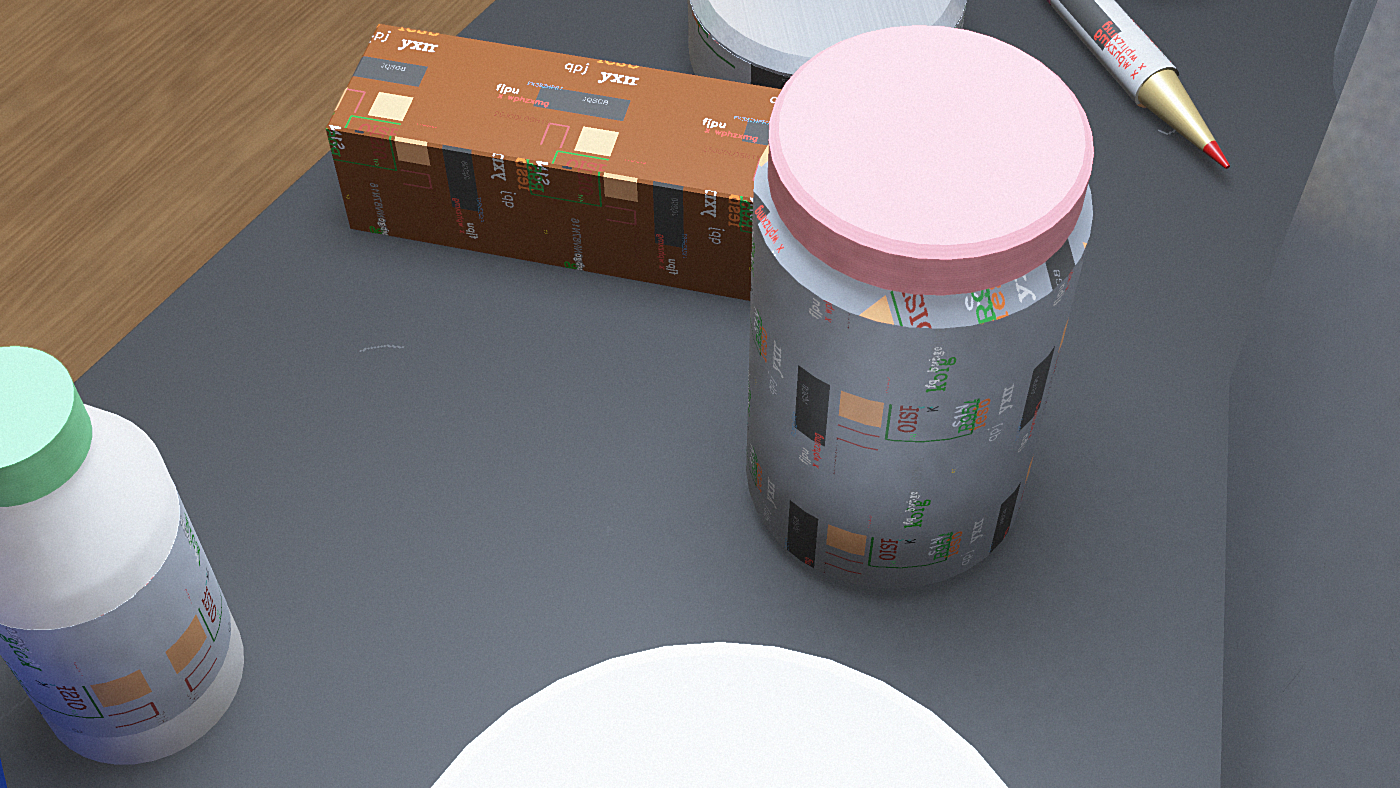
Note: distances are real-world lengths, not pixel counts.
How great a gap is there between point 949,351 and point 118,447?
0.173m

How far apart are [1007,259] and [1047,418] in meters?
0.139

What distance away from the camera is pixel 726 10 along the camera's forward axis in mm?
527

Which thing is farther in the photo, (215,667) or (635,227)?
(635,227)

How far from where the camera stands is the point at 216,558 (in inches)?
17.99

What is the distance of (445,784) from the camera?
39.4cm

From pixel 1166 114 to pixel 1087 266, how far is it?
0.199 ft

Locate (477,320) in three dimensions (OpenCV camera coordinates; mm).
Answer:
(-63, -21, 503)

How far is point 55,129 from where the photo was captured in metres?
1.490

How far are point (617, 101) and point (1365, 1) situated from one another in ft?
0.739

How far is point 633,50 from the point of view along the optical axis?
22.36 inches

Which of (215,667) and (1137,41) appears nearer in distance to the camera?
(215,667)

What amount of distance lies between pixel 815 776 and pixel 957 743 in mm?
34

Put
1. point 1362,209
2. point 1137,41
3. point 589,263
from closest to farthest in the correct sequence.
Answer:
1. point 1362,209
2. point 589,263
3. point 1137,41

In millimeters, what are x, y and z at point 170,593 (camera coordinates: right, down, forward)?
(-115, 43, 386)

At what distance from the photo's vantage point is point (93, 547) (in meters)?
0.361

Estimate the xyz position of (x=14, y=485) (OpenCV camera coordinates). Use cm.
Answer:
(-13.3, 1.8, 34.5)

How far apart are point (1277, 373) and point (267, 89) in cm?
123.1

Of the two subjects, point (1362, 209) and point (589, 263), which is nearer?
point (1362, 209)

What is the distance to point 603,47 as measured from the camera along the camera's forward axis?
0.569 m

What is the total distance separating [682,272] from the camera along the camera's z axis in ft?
1.648

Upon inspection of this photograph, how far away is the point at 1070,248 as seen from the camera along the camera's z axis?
36.9 centimetres

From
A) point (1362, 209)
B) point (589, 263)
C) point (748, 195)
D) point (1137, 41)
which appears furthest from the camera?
point (1137, 41)
